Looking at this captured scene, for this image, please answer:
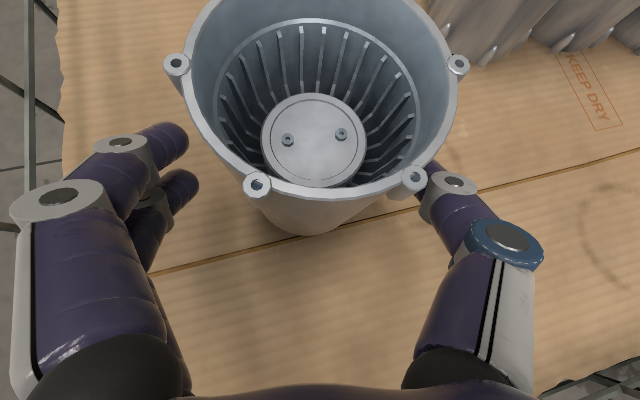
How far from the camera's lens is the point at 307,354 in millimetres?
167

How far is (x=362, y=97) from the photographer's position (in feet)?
0.432

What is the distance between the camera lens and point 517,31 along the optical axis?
0.684 ft

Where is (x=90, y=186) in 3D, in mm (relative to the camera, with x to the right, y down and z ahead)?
(-60, -4, 68)

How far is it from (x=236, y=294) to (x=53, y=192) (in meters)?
0.126

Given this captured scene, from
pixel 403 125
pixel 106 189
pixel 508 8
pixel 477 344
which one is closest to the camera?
pixel 477 344

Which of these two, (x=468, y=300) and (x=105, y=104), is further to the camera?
(x=105, y=104)

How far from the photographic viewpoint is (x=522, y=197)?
21.0 cm

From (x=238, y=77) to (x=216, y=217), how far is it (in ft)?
0.343

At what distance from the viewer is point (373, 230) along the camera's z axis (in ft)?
0.628

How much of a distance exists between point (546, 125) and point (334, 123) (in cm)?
21.8

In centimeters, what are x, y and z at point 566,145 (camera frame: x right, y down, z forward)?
(21.3, -4.7, 22.6)

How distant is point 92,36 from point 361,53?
23.1 cm

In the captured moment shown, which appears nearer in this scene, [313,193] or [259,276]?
[313,193]

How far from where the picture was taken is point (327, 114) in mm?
131

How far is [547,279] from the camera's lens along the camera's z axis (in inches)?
7.67

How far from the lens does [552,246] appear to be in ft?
0.662

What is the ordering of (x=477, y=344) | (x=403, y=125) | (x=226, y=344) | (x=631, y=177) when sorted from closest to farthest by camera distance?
(x=477, y=344)
(x=403, y=125)
(x=226, y=344)
(x=631, y=177)

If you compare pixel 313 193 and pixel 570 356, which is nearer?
pixel 313 193

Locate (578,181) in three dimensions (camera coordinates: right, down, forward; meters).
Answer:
(0.216, -0.015, 0.218)

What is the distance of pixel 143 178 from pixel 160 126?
0.029 meters

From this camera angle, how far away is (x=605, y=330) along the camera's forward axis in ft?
0.621

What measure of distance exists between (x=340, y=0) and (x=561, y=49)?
0.888ft
